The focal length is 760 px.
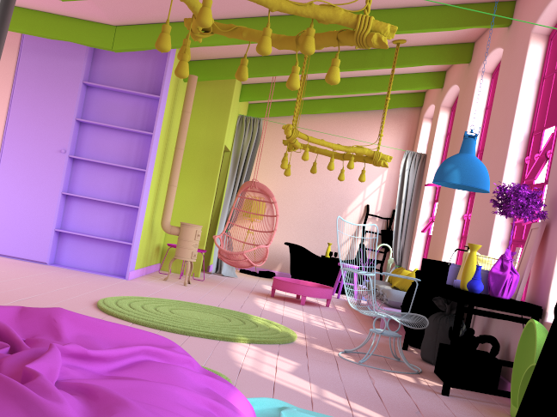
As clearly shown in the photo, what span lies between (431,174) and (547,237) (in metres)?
6.76

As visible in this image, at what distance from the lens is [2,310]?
3446 mm

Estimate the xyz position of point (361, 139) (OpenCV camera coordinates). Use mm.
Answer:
(1645, -1367, 15076)

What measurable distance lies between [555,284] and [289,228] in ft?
31.0

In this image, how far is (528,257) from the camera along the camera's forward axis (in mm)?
6203

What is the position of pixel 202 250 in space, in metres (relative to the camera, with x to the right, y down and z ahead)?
(-1.14, 0.63, 11.54)

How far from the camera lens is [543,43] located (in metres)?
7.90

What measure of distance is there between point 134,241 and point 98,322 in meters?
6.22

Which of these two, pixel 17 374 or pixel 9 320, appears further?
pixel 9 320

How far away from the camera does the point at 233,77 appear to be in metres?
10.9

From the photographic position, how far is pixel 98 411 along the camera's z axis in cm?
242

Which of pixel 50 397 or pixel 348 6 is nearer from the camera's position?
pixel 50 397

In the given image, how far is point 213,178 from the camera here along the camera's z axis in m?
11.8

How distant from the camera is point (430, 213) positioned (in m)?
12.8

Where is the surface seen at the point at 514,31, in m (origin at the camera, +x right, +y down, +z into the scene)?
(2.68, -2.02, 8.61)

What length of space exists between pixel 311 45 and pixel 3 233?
20.1 feet

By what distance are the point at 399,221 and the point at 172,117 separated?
464 cm

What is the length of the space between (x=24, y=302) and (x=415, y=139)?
32.8 feet

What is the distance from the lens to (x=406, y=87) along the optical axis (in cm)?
1288

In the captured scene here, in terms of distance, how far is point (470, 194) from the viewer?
10158 millimetres

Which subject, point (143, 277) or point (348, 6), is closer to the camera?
point (348, 6)

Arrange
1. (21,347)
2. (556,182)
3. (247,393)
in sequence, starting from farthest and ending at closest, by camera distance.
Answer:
1. (556,182)
2. (247,393)
3. (21,347)

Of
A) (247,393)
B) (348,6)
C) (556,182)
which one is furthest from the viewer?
(348,6)
